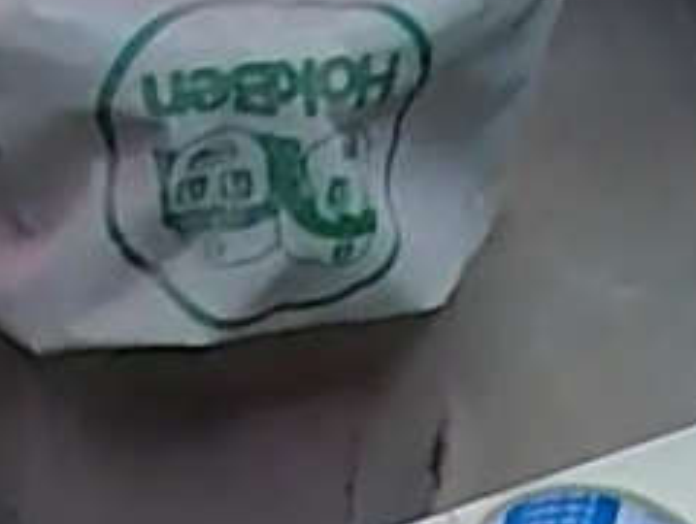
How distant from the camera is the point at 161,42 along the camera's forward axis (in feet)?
2.07

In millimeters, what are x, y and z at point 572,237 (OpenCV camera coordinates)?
(137, -15, 1128)

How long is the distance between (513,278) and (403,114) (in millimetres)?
419

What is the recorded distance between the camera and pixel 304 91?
2.125 feet

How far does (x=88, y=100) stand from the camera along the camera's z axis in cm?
64.4

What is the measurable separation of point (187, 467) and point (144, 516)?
0.04 metres

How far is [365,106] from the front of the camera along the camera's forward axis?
0.66 meters

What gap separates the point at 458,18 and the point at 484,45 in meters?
0.04

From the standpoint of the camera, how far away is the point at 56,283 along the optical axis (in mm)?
709

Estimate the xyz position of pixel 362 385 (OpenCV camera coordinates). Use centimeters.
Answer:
(0.7, 5.8, 85.2)

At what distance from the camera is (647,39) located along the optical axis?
1.25 metres

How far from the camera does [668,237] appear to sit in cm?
114.4

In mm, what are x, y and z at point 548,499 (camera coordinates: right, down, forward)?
(62, 74, 575)

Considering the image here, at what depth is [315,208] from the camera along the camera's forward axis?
2.187 ft

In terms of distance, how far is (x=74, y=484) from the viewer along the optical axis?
0.93 meters

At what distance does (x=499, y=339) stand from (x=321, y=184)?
38.9 cm
